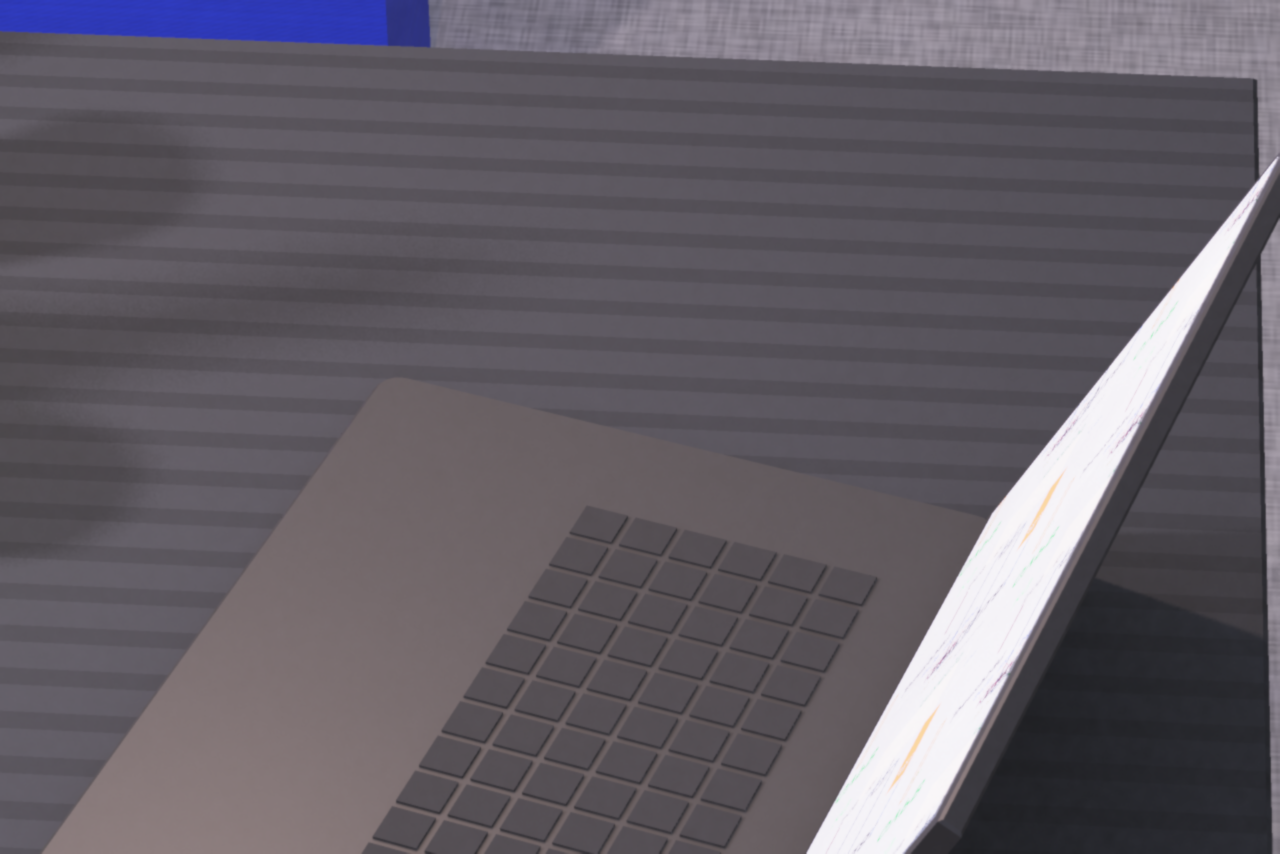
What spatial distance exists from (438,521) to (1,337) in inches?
8.42

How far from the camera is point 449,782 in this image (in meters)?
1.691

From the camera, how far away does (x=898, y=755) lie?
1.580m

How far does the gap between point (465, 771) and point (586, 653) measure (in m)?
0.073

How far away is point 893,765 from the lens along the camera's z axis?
157.5 cm

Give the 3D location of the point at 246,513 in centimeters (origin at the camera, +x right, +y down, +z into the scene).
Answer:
(-14.3, 3.2, 182.6)

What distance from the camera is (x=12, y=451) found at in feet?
6.089

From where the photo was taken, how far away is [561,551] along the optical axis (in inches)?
70.32

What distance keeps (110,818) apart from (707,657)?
8.49 inches

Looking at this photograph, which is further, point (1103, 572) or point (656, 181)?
point (656, 181)

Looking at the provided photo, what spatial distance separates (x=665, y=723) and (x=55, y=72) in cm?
48.6

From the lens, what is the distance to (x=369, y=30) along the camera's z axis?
334.6 cm

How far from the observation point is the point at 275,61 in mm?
2055

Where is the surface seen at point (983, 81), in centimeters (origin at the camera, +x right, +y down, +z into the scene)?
(14.0, -14.0, 203.8)

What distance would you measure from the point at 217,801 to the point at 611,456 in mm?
226

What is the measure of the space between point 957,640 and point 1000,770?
9.6 centimetres

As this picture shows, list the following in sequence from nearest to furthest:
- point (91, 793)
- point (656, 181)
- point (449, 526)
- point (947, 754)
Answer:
1. point (947, 754)
2. point (91, 793)
3. point (449, 526)
4. point (656, 181)

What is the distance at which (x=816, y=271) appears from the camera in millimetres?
1937

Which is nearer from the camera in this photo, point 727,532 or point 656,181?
point 727,532

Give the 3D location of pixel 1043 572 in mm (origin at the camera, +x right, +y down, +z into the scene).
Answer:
(123, 44, 1525)

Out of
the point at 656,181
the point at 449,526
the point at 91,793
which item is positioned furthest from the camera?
the point at 656,181

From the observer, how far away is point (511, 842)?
166.8 cm
